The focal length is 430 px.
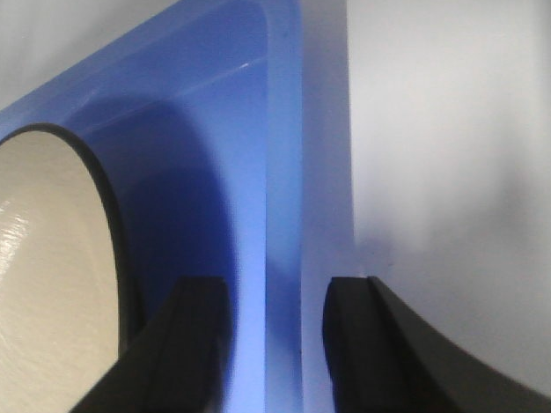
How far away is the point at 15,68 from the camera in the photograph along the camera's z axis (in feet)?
1.31

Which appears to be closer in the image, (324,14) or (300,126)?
(300,126)

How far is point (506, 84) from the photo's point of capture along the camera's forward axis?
0.15m

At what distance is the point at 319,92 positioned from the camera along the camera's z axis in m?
0.17

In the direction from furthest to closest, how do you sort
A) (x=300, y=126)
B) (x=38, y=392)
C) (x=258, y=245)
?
1. (x=38, y=392)
2. (x=258, y=245)
3. (x=300, y=126)

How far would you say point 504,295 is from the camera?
138mm

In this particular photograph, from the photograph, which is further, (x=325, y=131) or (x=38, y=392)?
(x=38, y=392)

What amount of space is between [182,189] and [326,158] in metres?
0.07

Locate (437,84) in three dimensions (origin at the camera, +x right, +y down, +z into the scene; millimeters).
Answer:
(59, -45, 159)

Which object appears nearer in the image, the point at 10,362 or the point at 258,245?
the point at 258,245

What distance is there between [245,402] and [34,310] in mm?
132

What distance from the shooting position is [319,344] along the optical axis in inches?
5.49

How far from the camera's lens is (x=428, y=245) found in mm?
156

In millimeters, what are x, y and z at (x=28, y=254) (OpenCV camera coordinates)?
(-134, 26, 240)

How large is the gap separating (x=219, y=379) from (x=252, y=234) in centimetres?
8.7

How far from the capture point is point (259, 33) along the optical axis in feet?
0.56

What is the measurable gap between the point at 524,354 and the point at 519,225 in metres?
0.04

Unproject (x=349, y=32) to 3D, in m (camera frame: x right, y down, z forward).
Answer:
(0.032, -0.076, 0.188)

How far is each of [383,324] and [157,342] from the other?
4.6 cm

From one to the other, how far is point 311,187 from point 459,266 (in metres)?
0.06

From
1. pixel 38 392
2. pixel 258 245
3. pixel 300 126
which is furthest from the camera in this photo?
pixel 38 392

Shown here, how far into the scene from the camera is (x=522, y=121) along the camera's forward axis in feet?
0.47

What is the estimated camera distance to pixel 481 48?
15.3 cm
